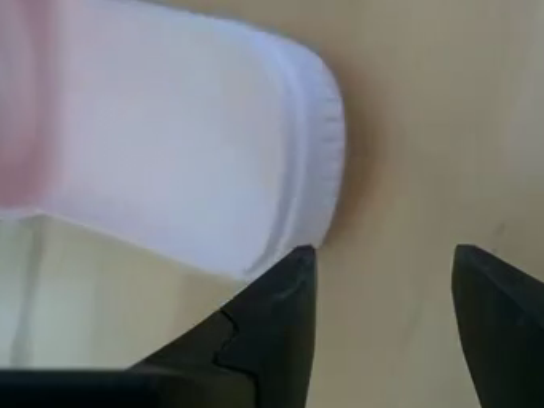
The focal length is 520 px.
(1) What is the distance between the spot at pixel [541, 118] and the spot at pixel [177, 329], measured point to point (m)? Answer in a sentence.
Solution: In the real scene, the spot at pixel [541, 118] and the spot at pixel [177, 329] are separated by 0.154 m, point to point.
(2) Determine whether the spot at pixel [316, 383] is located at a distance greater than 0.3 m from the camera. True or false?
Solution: False
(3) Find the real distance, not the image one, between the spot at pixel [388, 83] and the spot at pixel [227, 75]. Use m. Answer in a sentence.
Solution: The vector from the spot at pixel [388, 83] to the spot at pixel [227, 75] has a length of 0.054 m.
